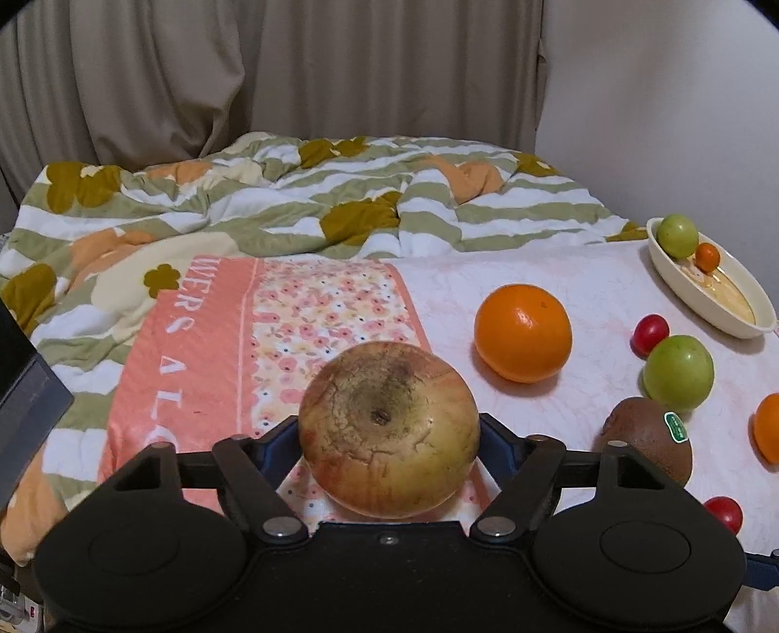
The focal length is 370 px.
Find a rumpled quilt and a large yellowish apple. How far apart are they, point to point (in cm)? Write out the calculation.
Rumpled quilt: pixel (292, 195), depth ≈ 71.5 cm
Large yellowish apple: pixel (390, 414), depth ≈ 11.8 cm
Offset across the image ≈ 39.1 cm
Depth offset = 71.5 − 11.8 = 59.7 cm
Total distance = √(offset across the image² + depth offset²) = √(39.1² + 59.7²) = 71.4 cm
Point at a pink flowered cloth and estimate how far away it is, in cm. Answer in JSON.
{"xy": [195, 351], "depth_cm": 20.3}
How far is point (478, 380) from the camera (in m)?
0.21
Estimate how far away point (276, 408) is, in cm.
18.9
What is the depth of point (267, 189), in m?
0.71
